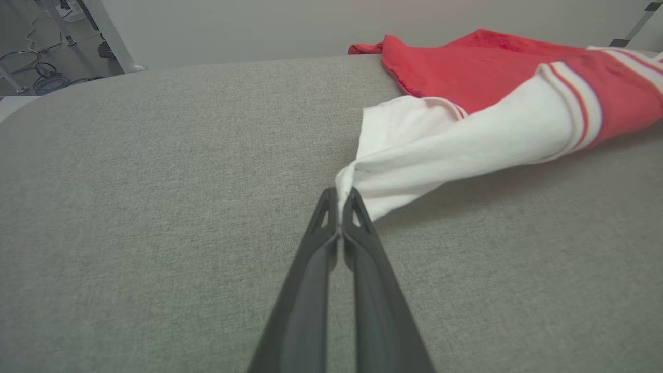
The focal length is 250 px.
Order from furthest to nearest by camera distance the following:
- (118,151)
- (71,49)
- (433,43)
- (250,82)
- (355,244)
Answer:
1. (71,49)
2. (433,43)
3. (250,82)
4. (118,151)
5. (355,244)

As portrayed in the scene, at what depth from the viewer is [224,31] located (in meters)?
0.465

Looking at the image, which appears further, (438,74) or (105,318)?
(438,74)

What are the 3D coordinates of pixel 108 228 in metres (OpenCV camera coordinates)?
(-0.139, 0.031, 0.153)

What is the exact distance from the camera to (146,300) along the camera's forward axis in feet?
0.424

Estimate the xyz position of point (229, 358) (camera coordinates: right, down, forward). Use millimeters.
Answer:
(-48, 85, 116)

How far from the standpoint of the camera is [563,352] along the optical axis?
0.400 ft

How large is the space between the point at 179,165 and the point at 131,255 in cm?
6.8

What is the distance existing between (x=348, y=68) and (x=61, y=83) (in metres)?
1.166

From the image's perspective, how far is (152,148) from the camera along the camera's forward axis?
19.5cm

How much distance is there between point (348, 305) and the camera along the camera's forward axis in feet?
0.430

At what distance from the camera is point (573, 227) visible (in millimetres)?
161

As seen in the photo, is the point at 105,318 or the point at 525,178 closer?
the point at 105,318

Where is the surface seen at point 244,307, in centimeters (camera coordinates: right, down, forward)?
(-4.4, 6.7, 12.9)

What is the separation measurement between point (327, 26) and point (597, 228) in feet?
1.630

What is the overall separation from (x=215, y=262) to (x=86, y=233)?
0.293 ft

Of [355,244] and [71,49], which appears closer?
[355,244]

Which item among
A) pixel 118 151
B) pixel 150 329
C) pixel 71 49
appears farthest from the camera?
pixel 71 49

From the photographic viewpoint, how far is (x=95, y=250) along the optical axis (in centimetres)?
14.5

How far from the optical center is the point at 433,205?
168mm

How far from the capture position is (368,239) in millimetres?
77

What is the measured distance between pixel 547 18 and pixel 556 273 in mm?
667

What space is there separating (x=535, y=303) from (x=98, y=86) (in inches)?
16.62
